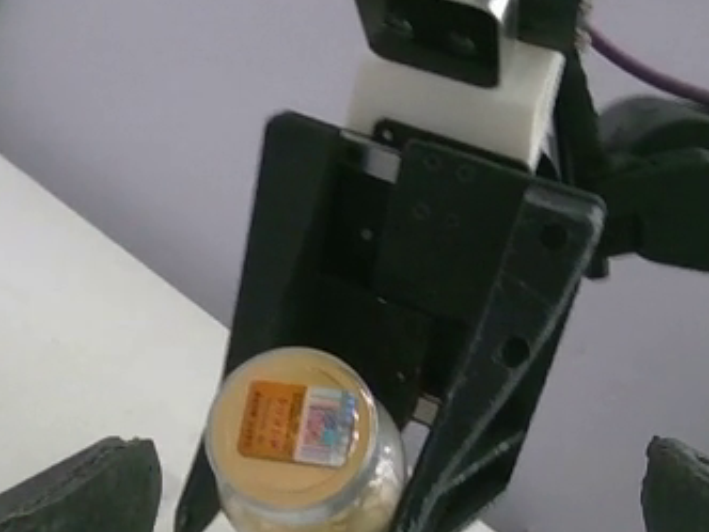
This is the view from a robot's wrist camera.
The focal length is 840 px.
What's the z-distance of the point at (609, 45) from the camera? 64.1 cm
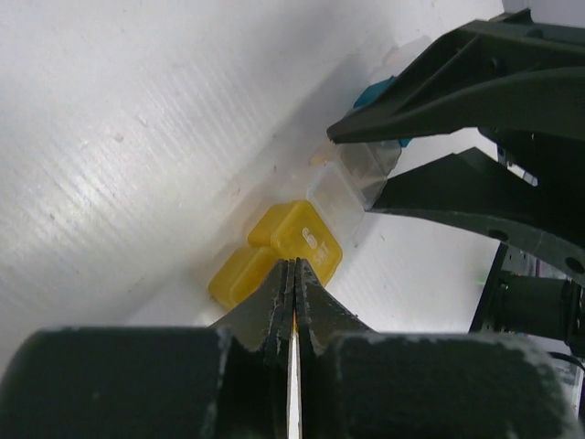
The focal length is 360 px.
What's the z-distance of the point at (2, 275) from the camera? 10.9 cm
